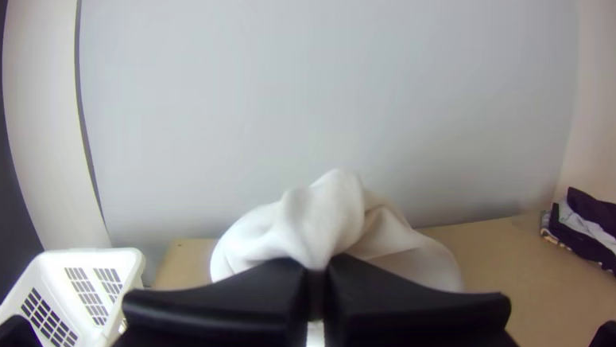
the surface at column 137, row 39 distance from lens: 58.7 centimetres
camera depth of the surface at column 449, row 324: 3.7 centimetres
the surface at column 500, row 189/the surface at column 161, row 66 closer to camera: The surface at column 161, row 66
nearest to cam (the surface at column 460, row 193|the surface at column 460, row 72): The surface at column 460, row 72
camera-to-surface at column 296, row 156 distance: 71.7 centimetres
